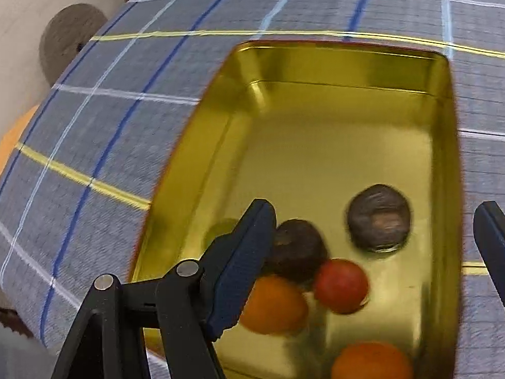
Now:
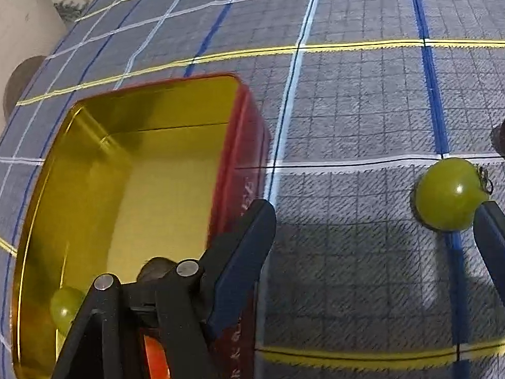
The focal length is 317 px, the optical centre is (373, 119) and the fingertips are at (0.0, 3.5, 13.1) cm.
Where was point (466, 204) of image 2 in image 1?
out of view
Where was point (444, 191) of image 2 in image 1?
out of view
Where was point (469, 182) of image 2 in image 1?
out of view
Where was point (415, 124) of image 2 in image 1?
out of view
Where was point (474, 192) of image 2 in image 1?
out of view
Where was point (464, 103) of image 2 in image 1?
out of view
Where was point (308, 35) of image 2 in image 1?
[451, 37]
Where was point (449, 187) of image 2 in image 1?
out of view
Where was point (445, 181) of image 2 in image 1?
out of view
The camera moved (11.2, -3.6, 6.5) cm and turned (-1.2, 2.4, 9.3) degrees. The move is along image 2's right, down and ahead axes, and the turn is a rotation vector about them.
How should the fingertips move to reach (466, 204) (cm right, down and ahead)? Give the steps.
Same point in image 1: out of view, so can't triangulate
Depth by eye ~ 13.7 cm
Right of the camera ~ 4.3 cm
Down from the camera ~ 3.9 cm
Offset = (right, down, depth) - fingertips = (4.3, 3.9, 13.7) - (0.0, 3.5, 13.1) = (4.3, 0.4, 0.6) cm
Would closing now pinch that exact spot? maybe
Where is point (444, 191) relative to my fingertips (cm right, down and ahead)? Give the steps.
Same point in image 1: out of view, so can't triangulate
Depth by eye ~ 13.8 cm
Right of the camera = (x - centre x) * depth / focal length = (444 - 373) * 13.8 / 317 = 3.1 cm
Down from the camera = (y - centre y) * depth / focal length = (191 - 119) * 13.8 / 317 = 3.1 cm
Offset = (right, down, depth) - fingertips = (3.1, 3.1, 13.8) - (0.0, 3.5, 13.1) = (3.1, -0.4, 0.7) cm
Would closing now pinch that exact spot? maybe
